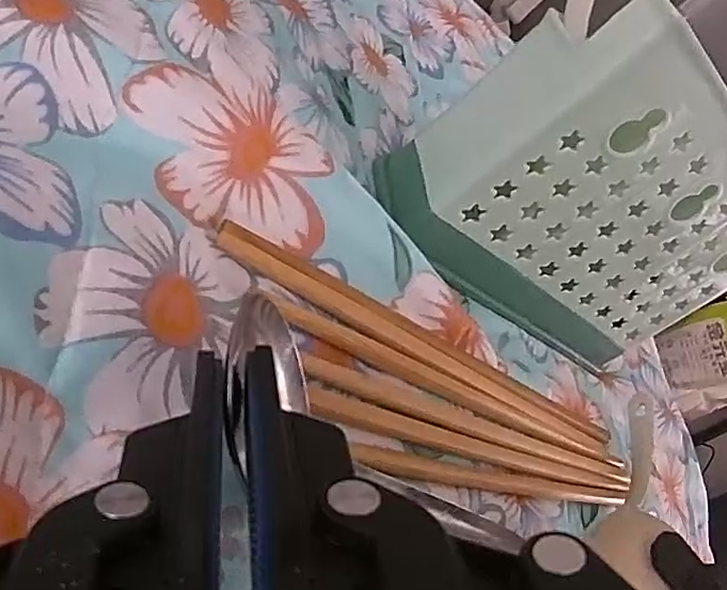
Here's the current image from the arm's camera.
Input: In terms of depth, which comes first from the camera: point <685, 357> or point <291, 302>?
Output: point <291, 302>
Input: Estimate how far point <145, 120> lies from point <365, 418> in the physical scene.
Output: roughly 104 mm
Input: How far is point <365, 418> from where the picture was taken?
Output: roughly 185 mm
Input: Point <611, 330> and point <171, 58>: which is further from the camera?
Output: point <611, 330>
